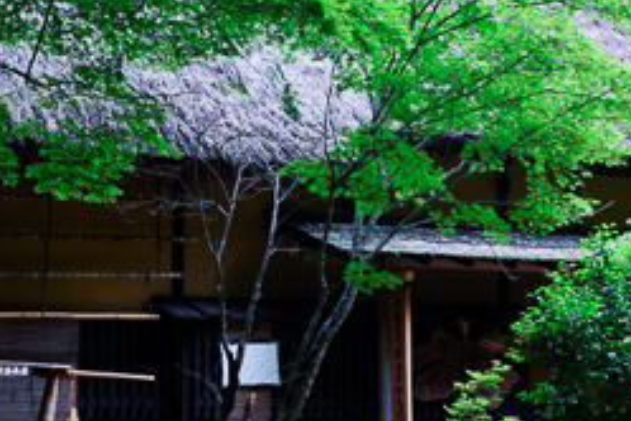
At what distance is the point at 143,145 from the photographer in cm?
718

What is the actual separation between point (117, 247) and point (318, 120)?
2.32 metres

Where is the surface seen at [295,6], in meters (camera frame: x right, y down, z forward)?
(-0.10, -1.02, 5.81)

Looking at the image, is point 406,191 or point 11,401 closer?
point 406,191

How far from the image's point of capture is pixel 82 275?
11113 millimetres

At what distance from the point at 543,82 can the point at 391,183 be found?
3.54ft

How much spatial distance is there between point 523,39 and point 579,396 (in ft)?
9.76

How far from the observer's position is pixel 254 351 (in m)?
11.3

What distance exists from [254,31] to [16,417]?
19.1 ft

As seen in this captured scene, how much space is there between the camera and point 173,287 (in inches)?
454

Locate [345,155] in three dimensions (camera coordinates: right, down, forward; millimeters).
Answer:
(175, -313, 6683)

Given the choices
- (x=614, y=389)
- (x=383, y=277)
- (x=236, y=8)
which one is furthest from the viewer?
(x=614, y=389)

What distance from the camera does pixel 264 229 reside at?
12.0 metres

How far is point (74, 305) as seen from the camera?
11.2m

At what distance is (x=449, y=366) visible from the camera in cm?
1239

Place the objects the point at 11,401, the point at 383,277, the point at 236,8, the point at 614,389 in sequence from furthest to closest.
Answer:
the point at 11,401 > the point at 614,389 > the point at 383,277 > the point at 236,8

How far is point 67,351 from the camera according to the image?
11.0 m

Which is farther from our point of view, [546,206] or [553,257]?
[553,257]

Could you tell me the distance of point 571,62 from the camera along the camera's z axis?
673cm

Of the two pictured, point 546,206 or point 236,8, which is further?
point 546,206

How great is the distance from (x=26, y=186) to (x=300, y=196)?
2.82 m

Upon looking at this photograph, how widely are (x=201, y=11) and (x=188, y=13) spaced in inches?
4.1

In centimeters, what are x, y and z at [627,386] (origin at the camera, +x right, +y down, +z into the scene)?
(218, 123, 812)
